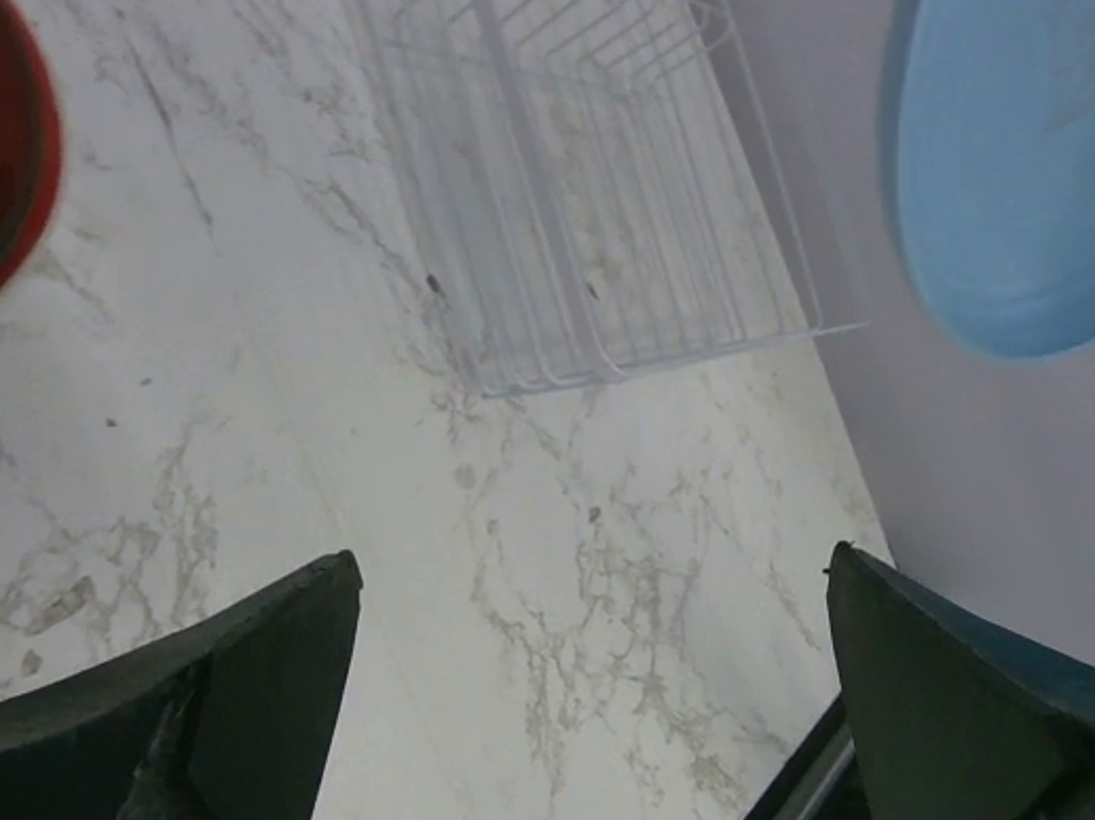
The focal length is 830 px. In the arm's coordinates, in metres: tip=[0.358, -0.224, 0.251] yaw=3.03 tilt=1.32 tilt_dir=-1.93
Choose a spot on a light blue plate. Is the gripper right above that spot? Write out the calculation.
Light blue plate: pixel (1072, 174)
Spot straight below the gripper: (171, 668)
Offset right in the image ≈ 0.180 m
Offset up in the image ≈ 0.155 m
Image right, in the arm's axes = (cos(yaw), sin(yaw)) = (cos(3.03), sin(3.03)) = (-0.994, 0.111)
Image up, in the arm's axes = (-sin(yaw), cos(yaw)) = (-0.111, -0.994)
Move = offset right · image right + offset up · image up = 0.180 · (-0.994, 0.111) + 0.155 · (-0.111, -0.994) = (-0.196, -0.134) m
Target = tip + move = (0.358, -0.224) + (-0.196, -0.134) = (0.162, -0.358) m
Length of the move = √((-0.196)² + (-0.134)²) = 0.237 m
Lined up (within 0.02 m)? 0.237 ≥ 0.02, so no
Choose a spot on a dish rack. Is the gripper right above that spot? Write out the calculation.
Dish rack: pixel (597, 239)
Spot straight below the gripper: (171, 668)
Offset right in the image ≈ 0.227 m
Offset up in the image ≈ 0.300 m
Image right, in the arm's axes = (cos(yaw), sin(yaw)) = (cos(3.03), sin(3.03)) = (-0.994, 0.111)
Image up, in the arm's axes = (-sin(yaw), cos(yaw)) = (-0.111, -0.994)
Move = offset right · image right + offset up · image up = 0.227 · (-0.994, 0.111) + 0.300 · (-0.111, -0.994) = (-0.259, -0.273) m
Target = tip + move = (0.358, -0.224) + (-0.259, -0.273) = (0.099, -0.497) m
Length of the move = √((-0.259)² + (-0.273)²) = 0.376 m
Lined up (within 0.02 m)? 0.376 ≥ 0.02, so no
